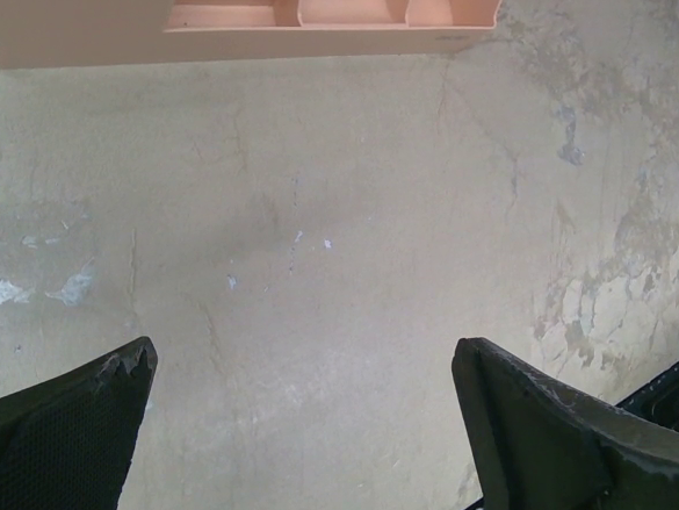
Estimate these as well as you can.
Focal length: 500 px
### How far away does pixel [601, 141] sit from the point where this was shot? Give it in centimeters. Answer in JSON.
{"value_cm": 48.8}

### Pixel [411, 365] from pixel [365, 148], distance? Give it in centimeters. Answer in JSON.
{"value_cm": 16.3}

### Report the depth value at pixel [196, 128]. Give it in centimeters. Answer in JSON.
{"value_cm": 30.6}

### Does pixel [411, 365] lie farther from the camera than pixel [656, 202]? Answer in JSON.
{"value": false}

